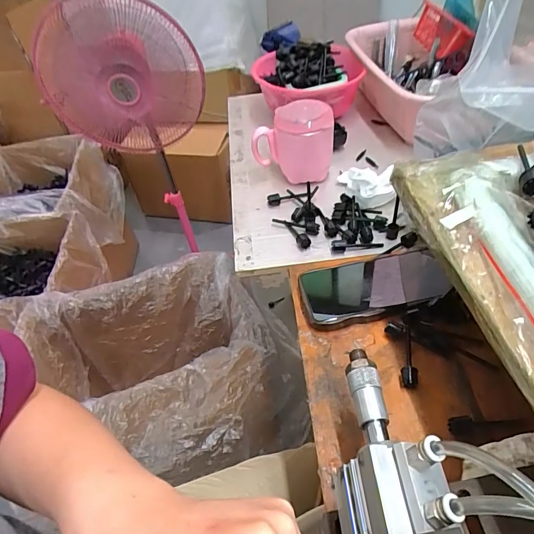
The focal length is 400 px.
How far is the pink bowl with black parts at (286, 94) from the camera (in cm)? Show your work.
Opposite edges: (251, 69), (361, 82)
Real size ≈ 18.9 cm
Apparent size = √((361 − 251)² + (82 − 69)²) = 111 px
Distance = focal length × real size ÷ apparent size = 400 × 18.9 ÷ 111 = 68.1 cm
